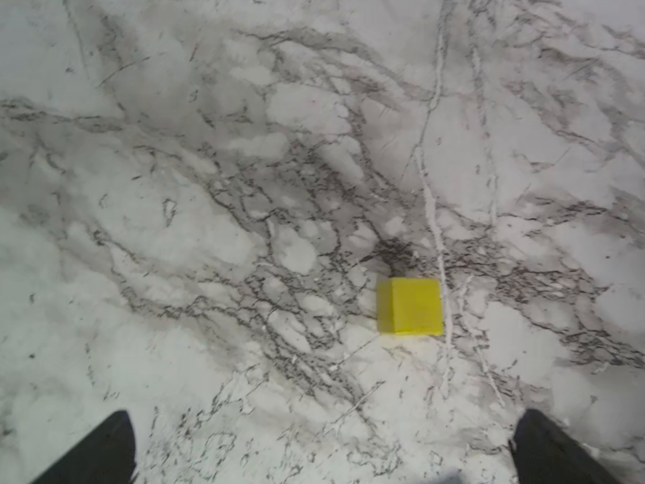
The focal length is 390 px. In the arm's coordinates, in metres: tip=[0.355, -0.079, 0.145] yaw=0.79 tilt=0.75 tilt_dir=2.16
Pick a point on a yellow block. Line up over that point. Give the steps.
Yellow block: at (411, 313)
Going straight down, the gripper lands at: (273, 372)
Gap right in the image ≈ 0.075 m
Gap up in the image ≈ 0.031 m
Image right, in the arm's axes = (cos(yaw), sin(yaw)) = (cos(0.79), sin(0.79)) = (0.704, 0.710)
Image up, in the arm's axes = (-sin(yaw), cos(yaw)) = (-0.710, 0.704)
Move = gap right × image right + gap up × image up = 0.075 × (0.704, 0.710) + 0.031 × (-0.710, 0.704) = (0.031, 0.075) m
Target = tip + move = (0.355, -0.079) + (0.031, 0.075) = (0.386, -0.004) m
Length of the move = √(0.031² + 0.075²) = 0.081 m
Lined up before moving (within 0.02 m)? 0.081 ≥ 0.02, so no
